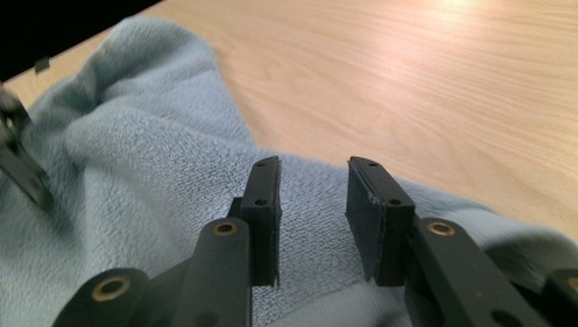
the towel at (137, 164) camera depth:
0.180 m
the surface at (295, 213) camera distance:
0.159 m
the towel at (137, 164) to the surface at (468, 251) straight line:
0.177 m
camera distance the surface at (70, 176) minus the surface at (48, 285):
0.034 m
